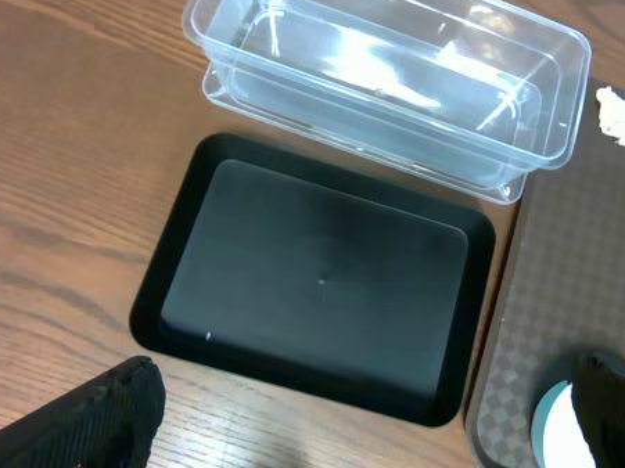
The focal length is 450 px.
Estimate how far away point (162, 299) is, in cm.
37.8
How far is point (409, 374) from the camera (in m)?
0.391
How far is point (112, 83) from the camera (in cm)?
42.0
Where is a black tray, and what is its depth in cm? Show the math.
Location: (315, 283)
Edge pixels: (162, 234), (477, 322)
Size in pixels = sqrt((477 - 162)**2 + (322 - 234)**2) = 327 px
Actual size ~ 28.2 cm
Depth = focal length * actual size / size in pixels = 450 * 28.2 / 327 = 38.8 cm
